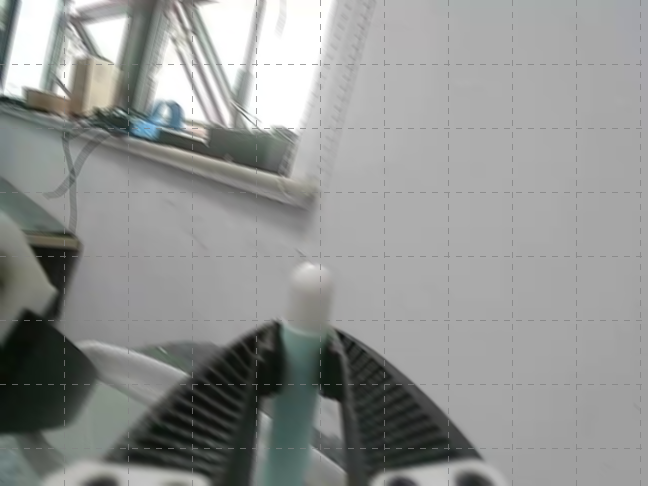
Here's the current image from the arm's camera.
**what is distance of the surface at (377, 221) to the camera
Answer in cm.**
approx. 54.7 centimetres

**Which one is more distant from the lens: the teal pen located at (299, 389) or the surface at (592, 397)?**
the surface at (592, 397)

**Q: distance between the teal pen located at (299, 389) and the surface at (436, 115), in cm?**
approx. 45.0 centimetres

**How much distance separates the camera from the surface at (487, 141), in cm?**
approx. 47.2 centimetres

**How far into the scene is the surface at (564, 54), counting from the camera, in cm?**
approx. 43.5 centimetres

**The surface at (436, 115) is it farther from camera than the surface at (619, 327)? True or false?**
true

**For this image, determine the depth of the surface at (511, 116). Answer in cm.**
approx. 46.0 centimetres

